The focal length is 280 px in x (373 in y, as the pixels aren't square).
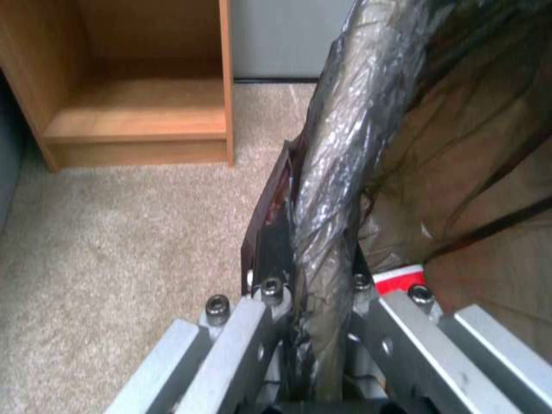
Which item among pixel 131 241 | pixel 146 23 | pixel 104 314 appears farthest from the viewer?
pixel 146 23

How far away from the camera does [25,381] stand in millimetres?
383

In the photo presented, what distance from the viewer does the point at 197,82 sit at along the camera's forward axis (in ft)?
2.447

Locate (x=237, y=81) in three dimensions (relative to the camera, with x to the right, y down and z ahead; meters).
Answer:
(-0.120, -0.305, 0.888)

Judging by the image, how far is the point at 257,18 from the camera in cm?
78.5

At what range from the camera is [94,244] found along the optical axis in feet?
1.701

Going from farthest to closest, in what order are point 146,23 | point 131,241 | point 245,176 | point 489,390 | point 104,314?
point 146,23
point 245,176
point 131,241
point 104,314
point 489,390

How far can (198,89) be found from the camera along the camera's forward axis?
0.727 metres

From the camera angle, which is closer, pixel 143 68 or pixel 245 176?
pixel 245 176

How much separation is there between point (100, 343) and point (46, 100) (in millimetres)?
430

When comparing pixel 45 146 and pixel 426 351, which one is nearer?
pixel 426 351

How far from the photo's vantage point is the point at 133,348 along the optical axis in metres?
0.418

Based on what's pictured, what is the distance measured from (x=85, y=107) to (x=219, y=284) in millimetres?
467

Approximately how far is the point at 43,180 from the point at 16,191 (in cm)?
4.6

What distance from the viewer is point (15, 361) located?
0.396m

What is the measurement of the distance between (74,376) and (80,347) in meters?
0.033

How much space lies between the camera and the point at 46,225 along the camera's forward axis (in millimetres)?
532

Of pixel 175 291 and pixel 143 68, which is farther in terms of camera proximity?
pixel 143 68

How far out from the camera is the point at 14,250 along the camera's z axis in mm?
494

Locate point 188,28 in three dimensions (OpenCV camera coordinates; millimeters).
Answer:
(-241, -380, 781)

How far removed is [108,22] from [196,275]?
60.6cm

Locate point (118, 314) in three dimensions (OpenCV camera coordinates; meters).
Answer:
(-0.249, 0.122, 0.447)

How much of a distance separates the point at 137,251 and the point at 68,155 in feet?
0.907
